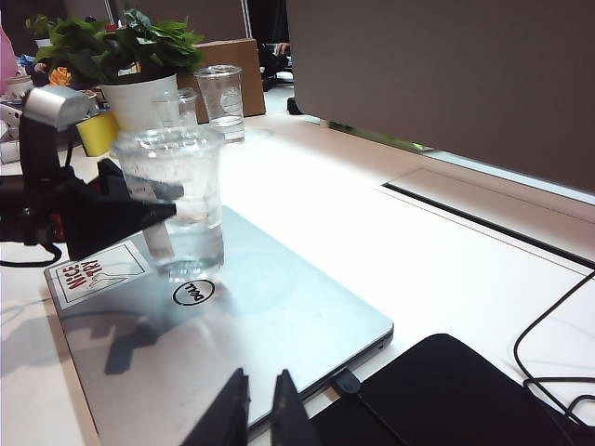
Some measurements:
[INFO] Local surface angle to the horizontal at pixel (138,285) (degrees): 1
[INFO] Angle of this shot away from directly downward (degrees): 61
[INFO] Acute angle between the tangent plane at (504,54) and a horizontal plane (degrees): 86
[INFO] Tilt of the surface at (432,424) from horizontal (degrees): 1
